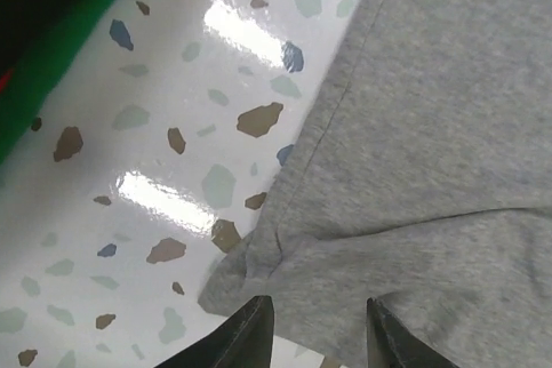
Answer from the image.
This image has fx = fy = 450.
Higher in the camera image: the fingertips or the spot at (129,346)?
the fingertips
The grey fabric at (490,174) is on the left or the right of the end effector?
right
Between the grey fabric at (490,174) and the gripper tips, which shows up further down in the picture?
the gripper tips
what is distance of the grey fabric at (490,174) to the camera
around 25.7cm
